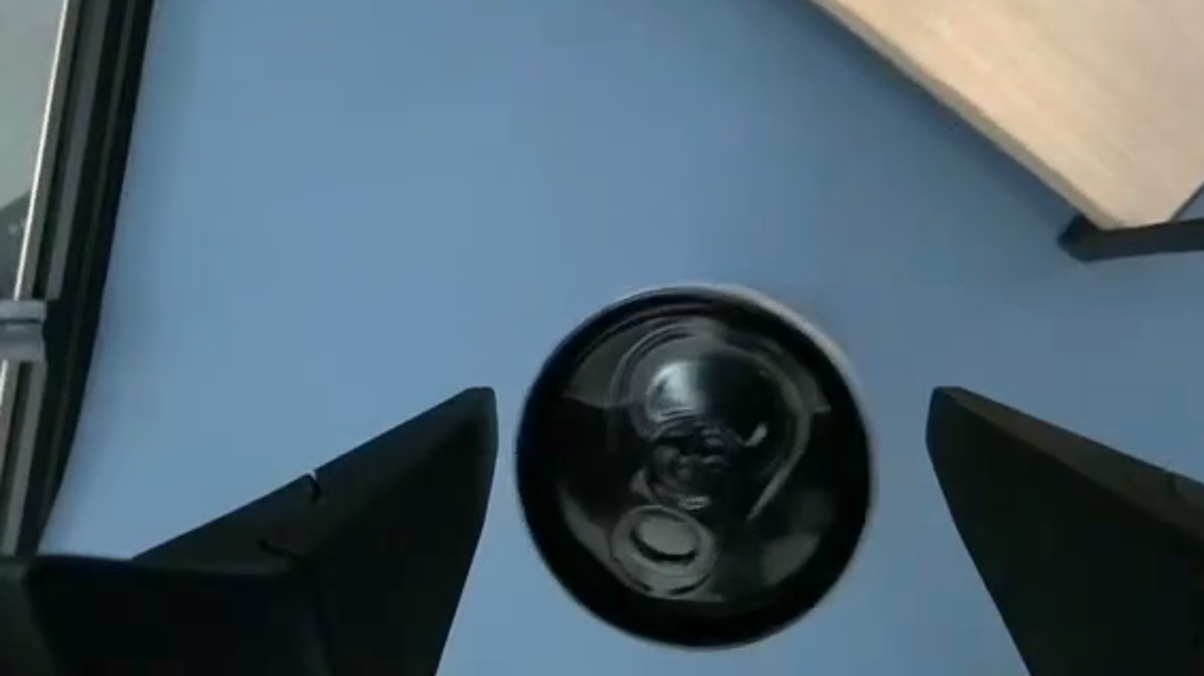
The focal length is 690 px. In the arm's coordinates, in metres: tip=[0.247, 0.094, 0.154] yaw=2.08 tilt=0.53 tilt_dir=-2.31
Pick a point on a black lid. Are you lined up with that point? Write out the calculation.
Black lid: at (695, 468)
Where the gripper would land: (713, 418)
Gap right in the image ~ -0.002 m
Gap up in the image ~ -0.007 m
Image right, in the arm's axes = (cos(yaw), sin(yaw)) = (cos(2.08), sin(2.08)) = (-0.487, 0.873)
Image up, in the arm's axes = (-sin(yaw), cos(yaw)) = (-0.873, -0.487)
Move = gap right * image right + gap up * image up = -0.002 * (-0.487, 0.873) + (-0.007) * (-0.873, -0.487) = (0.007, 0.002) m
Goal = tip + move = (0.247, 0.094) + (0.007, 0.002) = (0.254, 0.096) m
Length of the move = sqrt(0.007**2 + 0.002**2) = 0.007 m
Lined up (within 0.02 m)? 0.007 < 0.02, so yes
